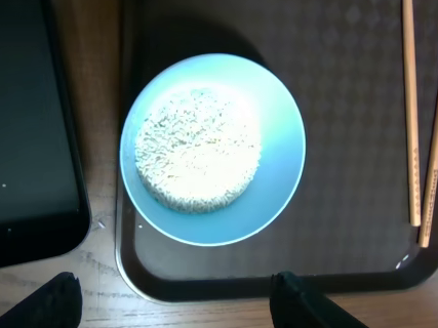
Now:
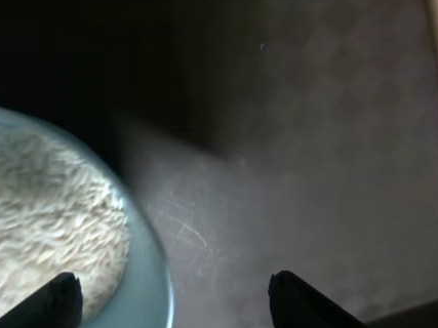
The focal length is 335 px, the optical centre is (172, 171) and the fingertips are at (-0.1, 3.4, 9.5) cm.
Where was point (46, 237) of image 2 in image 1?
[228, 150]
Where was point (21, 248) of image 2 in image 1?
[218, 149]
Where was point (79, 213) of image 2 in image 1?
[244, 144]
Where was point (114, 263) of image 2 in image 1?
[247, 178]
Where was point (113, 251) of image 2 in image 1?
[249, 170]
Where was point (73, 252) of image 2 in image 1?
[235, 163]
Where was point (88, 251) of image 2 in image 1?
[241, 165]
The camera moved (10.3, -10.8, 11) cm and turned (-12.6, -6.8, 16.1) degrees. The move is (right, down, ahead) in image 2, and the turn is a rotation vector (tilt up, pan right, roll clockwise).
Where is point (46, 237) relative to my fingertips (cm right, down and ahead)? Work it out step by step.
In image 1: (228, 150)
Lens distortion: small
With the camera's turn undone = (228, 150) rotated by (12.6, 6.8, -16.1) degrees = (254, 51)
Parallax in x = 254 - 46 = 208 px
Pixels from centre = 254 - 172 = 82 px
Depth = (focal length · move right - pixels from centre · move ahead) / parallax = (335 · 10.3 - 82 · 11) / 208 = (3450.5 - 902) / 208 = 2548.5 / 208 = 12.3 cm
Right of the camera = (x - centre x) · depth / focal length = (46 - 172) · 12.3 / 335 = -4.6 cm
Down from the camera = (y - centre y) · depth / focal length = (237 - 171) · 12.3 / 335 = 2.4 cm
From the fingertips = (right, down, depth) - fingertips = (-4.6, 2.4, 12.3) - (-0.1, 3.4, 9.5) = (-4.5, -1.0, 2.8) cm
Would the fingertips close on that exact spot? no
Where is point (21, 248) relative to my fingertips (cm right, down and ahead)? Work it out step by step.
In image 1: (218, 149)
Lens distortion: small
With the camera's turn undone = (218, 149) rotated by (12.6, 6.8, -16.1) degrees = (243, 53)
Parallax in x = 243 - 21 = 222 px
Pixels from centre = 243 - 172 = 71 px
Depth = (focal length · move right - pixels from centre · move ahead) / parallax = (335 · 10.3 - 71 · 11) / 222 = (3450.5 - 781) / 222 = 2669.5 / 222 = 12.0 cm
Right of the camera = (x - centre x) · depth / focal length = (21 - 172) · 12.0 / 335 = -5.4 cm
Down from the camera = (y - centre y) · depth / focal length = (248 - 171) · 12.0 / 335 = 2.8 cm
From the fingertips = (right, down, depth) - fingertips = (-5.4, 2.8, 12.0) - (-0.1, 3.4, 9.5) = (-5.3, -0.6, 2.5) cm
Would the fingertips close on that exact spot? no
